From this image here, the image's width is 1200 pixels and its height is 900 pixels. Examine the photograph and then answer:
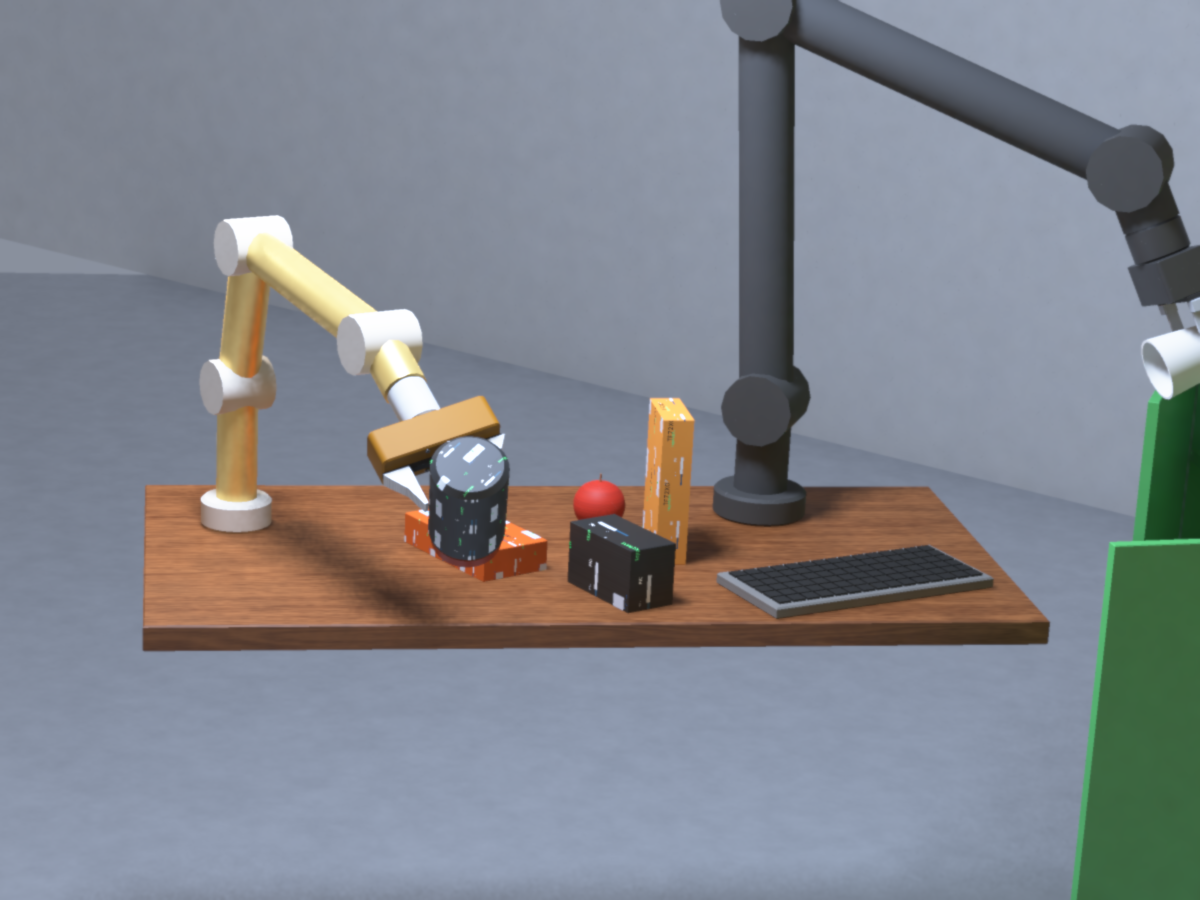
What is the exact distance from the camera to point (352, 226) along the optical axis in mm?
7122

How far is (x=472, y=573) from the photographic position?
10.272ft

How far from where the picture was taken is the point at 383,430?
2824mm

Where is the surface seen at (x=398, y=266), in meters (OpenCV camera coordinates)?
(-0.524, -0.477, 7.051)

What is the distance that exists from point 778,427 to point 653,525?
226 millimetres

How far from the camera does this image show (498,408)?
647.2 cm

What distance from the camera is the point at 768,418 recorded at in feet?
10.933

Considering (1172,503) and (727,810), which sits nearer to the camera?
(1172,503)

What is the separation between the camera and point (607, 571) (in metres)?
3.060

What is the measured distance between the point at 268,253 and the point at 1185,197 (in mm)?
3060

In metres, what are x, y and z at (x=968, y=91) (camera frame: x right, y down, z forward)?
(0.431, -0.419, 3.172)

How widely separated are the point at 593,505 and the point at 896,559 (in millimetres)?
372

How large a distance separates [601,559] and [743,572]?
0.182 meters

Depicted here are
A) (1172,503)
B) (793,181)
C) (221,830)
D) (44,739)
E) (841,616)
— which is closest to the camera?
(841,616)

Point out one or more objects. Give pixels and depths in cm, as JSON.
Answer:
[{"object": "box", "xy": [669, 472], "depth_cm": 317.4}]

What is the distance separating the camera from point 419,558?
3185 millimetres

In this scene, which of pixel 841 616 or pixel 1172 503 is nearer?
pixel 841 616

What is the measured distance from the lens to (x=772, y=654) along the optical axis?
4.961m
